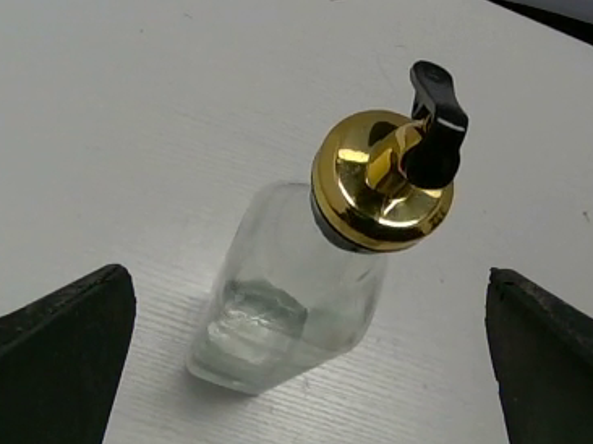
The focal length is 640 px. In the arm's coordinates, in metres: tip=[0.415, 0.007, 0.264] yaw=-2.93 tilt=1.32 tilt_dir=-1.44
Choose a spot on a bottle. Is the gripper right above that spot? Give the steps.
Bottle: pixel (297, 289)
Where the gripper would land: (190, 409)
Gap right in the picture ~ 0.012 m
Gap up in the picture ~ 0.016 m
Picture right, in the arm's axes = (cos(yaw), sin(yaw)) = (cos(-2.93), sin(-2.93)) = (-0.978, -0.210)
Picture up, in the arm's axes = (-sin(yaw), cos(yaw)) = (0.210, -0.978)
Move = gap right * picture right + gap up * picture up = 0.012 * (-0.978, -0.210) + 0.016 * (0.210, -0.978) = (-0.008, -0.018) m
Goal = tip + move = (0.415, 0.007) + (-0.008, -0.018) = (0.407, -0.011) m
Length of the move = sqrt((-0.008)**2 + (-0.018)**2) = 0.01970 m
Lined up (within 0.02 m)? 0.01970 < 0.02, so yes
